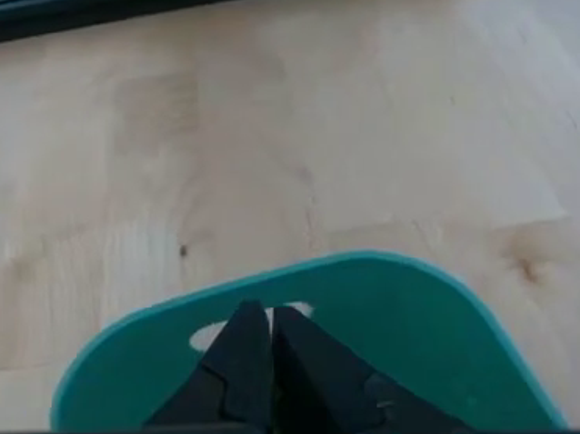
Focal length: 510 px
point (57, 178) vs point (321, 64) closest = point (57, 178)
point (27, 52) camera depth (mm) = 301
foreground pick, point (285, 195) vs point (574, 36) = point (285, 195)
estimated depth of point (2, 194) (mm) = 229
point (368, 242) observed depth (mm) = 203
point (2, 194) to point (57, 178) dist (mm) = 27
